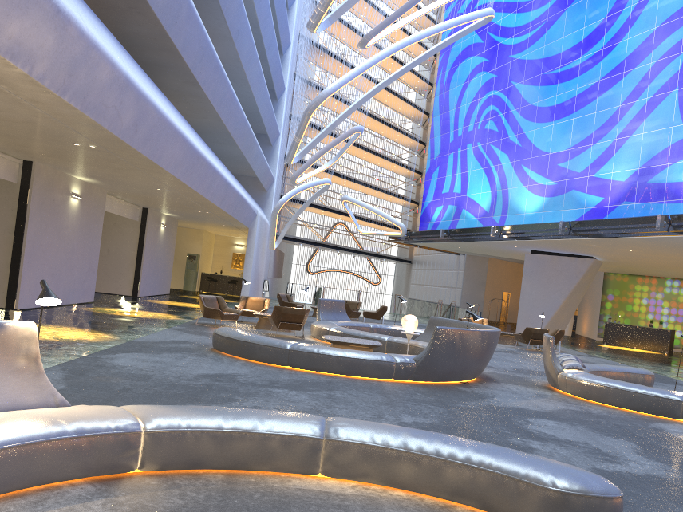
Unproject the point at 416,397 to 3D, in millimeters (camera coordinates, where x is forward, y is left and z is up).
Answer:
(10130, -1087, -2042)

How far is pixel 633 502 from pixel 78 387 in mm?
5814

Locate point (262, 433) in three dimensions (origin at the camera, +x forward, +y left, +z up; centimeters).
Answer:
(529, 59, -134)

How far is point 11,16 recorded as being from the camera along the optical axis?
7.22 metres

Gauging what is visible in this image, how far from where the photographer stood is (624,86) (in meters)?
26.7

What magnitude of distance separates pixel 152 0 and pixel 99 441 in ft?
32.7

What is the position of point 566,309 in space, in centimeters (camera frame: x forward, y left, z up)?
(3347, -1067, -253)

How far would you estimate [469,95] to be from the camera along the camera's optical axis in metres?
38.5

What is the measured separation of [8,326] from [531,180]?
29175 mm

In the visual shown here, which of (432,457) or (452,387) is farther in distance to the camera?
(452,387)

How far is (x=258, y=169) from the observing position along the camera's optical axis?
32816 mm

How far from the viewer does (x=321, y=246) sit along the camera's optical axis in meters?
49.4

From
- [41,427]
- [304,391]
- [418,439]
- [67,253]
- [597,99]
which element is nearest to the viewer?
[41,427]

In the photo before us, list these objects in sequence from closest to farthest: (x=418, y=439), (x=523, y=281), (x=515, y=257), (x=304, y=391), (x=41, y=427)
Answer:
1. (x=41, y=427)
2. (x=418, y=439)
3. (x=304, y=391)
4. (x=523, y=281)
5. (x=515, y=257)

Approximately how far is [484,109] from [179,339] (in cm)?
2663

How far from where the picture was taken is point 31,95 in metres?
9.21

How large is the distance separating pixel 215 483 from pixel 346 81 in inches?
831

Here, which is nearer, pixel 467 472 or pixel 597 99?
pixel 467 472

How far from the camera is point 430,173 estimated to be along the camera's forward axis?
138ft

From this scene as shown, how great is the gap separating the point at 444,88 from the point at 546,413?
112 ft

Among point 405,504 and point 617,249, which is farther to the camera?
point 617,249

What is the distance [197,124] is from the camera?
26.6 metres

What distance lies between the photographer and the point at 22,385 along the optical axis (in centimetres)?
498
